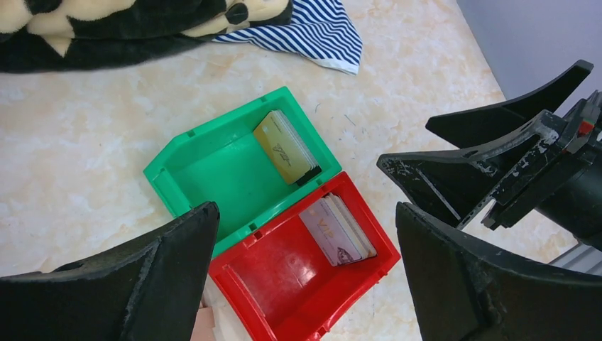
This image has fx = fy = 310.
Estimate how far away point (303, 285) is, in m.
0.379
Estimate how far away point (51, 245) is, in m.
0.309
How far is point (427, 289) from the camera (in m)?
0.111
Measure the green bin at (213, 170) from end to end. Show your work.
Physical size ≈ 18.2 cm
Opposite edges: (171, 213), (308, 120)
Size in pixels = sqrt((308 - 171)^2 + (213 - 120)^2) = 166 px
